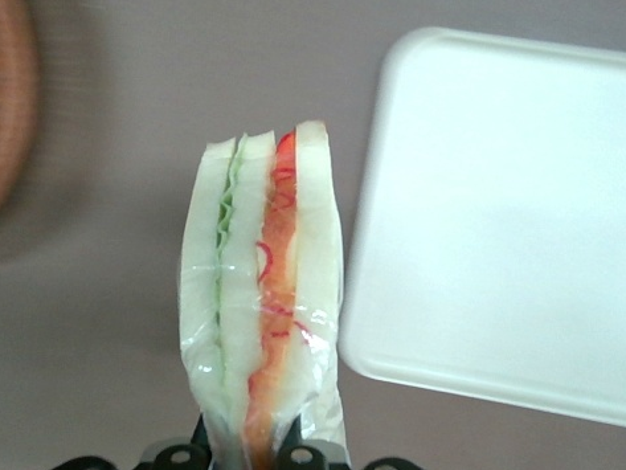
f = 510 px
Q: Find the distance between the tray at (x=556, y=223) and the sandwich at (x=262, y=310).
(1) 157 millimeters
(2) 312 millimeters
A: 2
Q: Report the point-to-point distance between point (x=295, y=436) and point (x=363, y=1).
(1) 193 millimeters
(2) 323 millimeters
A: 2
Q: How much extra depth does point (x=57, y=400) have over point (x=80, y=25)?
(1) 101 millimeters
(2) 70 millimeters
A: 2
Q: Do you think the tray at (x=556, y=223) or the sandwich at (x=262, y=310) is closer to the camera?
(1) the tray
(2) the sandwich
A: 2
